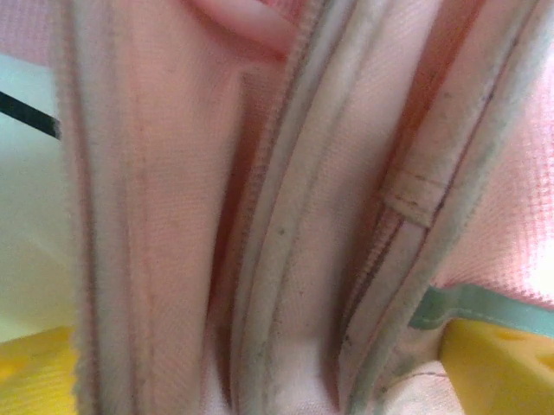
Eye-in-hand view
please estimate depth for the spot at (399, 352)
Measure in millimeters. Maybe 84 millimeters.
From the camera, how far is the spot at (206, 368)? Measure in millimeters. Approximately 81 millimeters.
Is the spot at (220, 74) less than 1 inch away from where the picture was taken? no
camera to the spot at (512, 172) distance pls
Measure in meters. The spot at (512, 172) sits about 0.069 meters away.
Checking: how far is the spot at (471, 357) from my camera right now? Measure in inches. Close to 3.2 inches.
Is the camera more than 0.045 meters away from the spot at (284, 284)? yes
